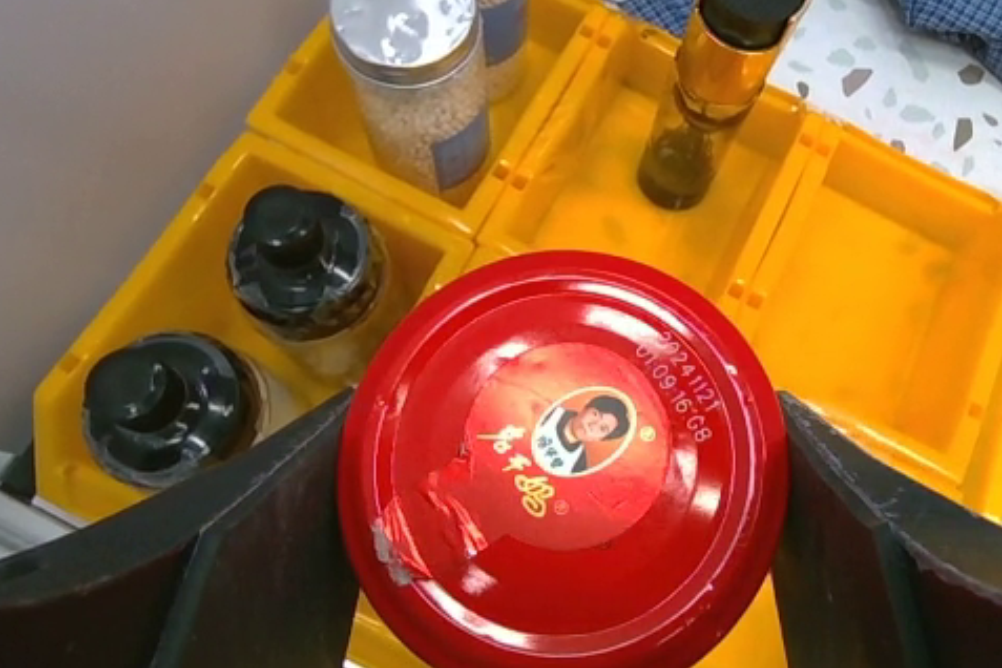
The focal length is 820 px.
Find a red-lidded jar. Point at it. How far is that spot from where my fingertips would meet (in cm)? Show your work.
Where the fingertips would meet: at (570, 406), depth ≈ 14.8 cm
Red-lidded jar: at (564, 494), depth ≈ 11.1 cm
Ahead = object depth - fingertip depth = 11.1 - 14.8 = -3.7 cm
Right of the fingertips ≈ 0.1 cm
Down from the fingertips ≈ 0.6 cm
Distance = √(ahead² + right² + down²) = √((-3.7)² + 0.1² + 0.6²) = 3.7 cm
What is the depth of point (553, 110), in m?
0.394
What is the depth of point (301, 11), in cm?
47.3
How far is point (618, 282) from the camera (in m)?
0.125
